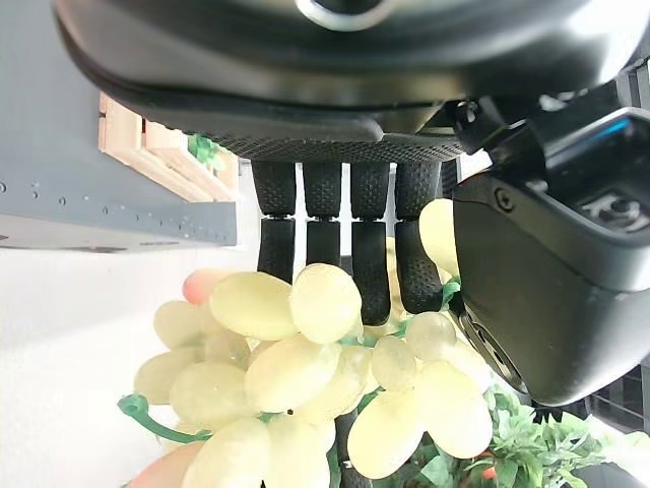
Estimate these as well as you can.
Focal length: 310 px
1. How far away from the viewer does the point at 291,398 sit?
Depth: 8.9 cm.
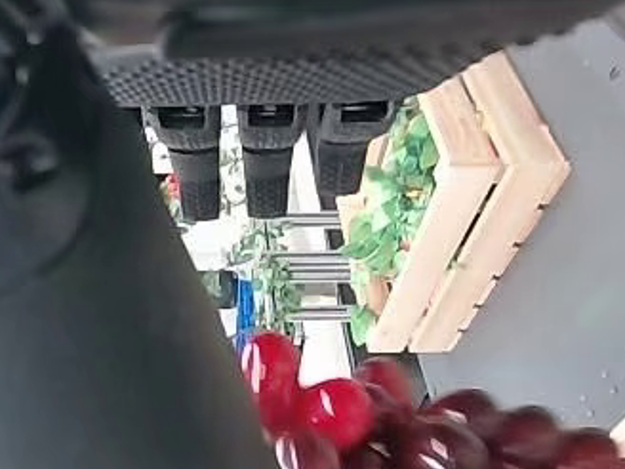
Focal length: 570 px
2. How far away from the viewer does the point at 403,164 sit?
Depth: 78.9 cm.
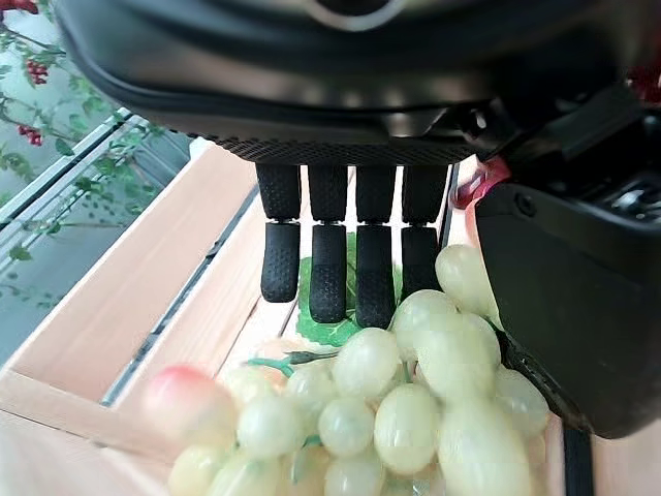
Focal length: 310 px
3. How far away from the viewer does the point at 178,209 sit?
Depth: 27.6 cm.
